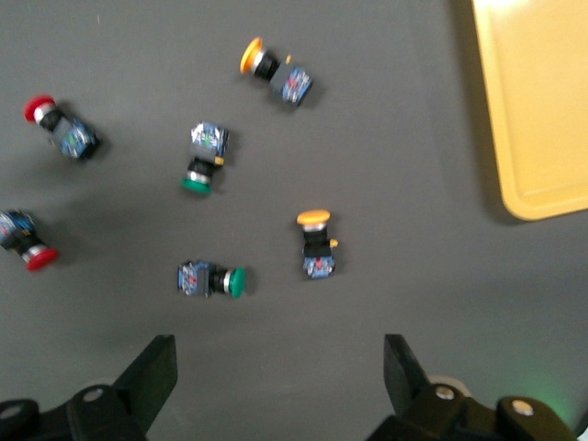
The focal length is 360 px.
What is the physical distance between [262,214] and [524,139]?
1.041ft

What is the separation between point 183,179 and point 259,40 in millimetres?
176

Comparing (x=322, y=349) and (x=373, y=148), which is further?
(x=322, y=349)

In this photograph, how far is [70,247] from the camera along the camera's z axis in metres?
0.469

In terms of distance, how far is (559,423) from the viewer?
0.300ft

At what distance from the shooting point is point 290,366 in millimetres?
480

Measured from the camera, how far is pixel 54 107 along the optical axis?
1.369 feet

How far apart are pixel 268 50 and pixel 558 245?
416 millimetres

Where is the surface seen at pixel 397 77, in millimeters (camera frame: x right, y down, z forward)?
(115, -164, 403)

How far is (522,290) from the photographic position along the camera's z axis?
44.0cm

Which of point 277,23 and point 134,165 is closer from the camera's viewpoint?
point 277,23

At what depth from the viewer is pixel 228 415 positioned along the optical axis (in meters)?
0.501

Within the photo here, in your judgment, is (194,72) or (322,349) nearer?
(194,72)

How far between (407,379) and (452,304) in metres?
0.376

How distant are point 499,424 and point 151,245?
1.442 ft

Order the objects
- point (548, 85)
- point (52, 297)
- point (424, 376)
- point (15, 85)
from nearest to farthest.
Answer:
1. point (424, 376)
2. point (548, 85)
3. point (15, 85)
4. point (52, 297)

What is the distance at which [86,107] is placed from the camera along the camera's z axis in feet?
1.424

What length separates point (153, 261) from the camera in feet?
1.524

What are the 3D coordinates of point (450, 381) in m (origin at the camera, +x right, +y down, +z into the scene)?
(0.205, 0.213, 0.469)

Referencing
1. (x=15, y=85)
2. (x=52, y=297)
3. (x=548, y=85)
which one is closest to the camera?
(x=548, y=85)

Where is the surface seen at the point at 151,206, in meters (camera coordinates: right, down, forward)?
(-0.185, -0.020, 0.451)

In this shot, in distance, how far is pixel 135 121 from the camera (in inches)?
17.04

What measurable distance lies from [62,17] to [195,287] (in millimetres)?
355
